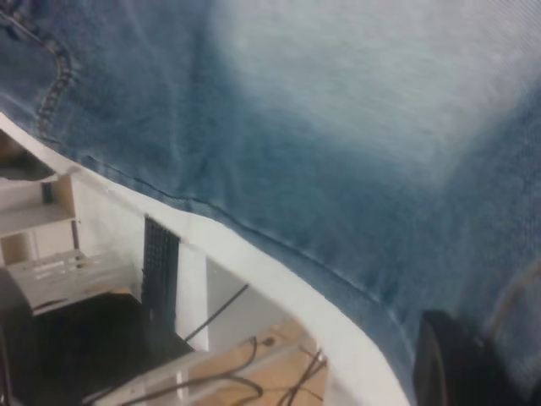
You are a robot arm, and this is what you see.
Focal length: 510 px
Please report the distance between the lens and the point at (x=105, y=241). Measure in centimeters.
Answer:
149.2 cm
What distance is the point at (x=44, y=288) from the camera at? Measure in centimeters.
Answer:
126.2 cm
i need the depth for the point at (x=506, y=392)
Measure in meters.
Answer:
0.089 m
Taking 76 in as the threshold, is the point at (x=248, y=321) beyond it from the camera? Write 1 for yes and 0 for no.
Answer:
0
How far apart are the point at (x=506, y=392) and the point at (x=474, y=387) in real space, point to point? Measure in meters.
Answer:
0.005 m
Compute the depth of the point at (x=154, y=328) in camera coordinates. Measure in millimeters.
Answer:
1193 mm
